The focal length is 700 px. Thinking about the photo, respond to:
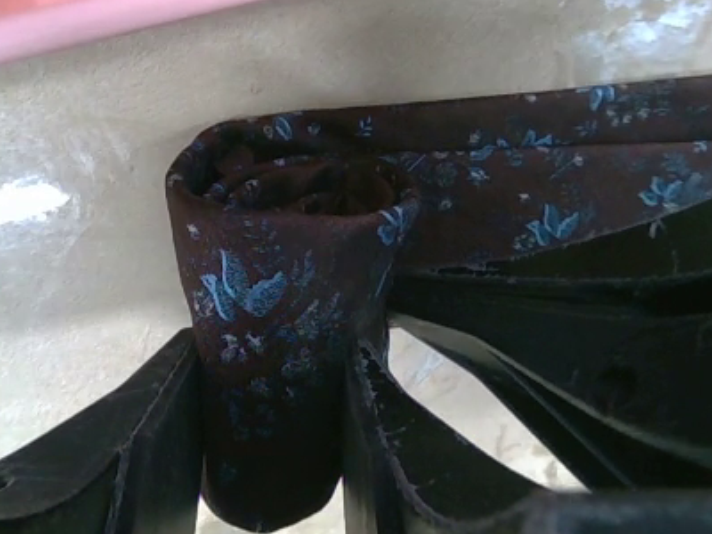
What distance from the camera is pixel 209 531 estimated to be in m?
0.230

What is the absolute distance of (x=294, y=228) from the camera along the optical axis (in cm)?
11.1

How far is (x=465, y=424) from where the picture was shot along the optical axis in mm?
241

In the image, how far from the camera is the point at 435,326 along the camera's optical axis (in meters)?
0.160

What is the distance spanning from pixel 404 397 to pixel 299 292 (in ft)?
0.080

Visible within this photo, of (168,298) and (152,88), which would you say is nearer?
(152,88)

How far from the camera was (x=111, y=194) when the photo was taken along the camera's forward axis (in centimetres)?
17.6

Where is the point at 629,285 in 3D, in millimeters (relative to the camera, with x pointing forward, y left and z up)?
(121, -46, -3)

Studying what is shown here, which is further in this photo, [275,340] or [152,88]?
[152,88]

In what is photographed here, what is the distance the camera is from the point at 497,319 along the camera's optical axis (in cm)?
14.4

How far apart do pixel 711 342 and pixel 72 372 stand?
16.2cm

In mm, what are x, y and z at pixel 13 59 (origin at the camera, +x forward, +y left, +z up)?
(84, 44, 26)

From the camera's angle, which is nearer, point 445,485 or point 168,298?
point 445,485

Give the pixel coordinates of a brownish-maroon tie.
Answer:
(301, 219)

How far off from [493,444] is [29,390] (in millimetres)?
153

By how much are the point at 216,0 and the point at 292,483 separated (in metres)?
0.086

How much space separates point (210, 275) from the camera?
0.116 metres

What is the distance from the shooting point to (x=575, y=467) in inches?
6.20
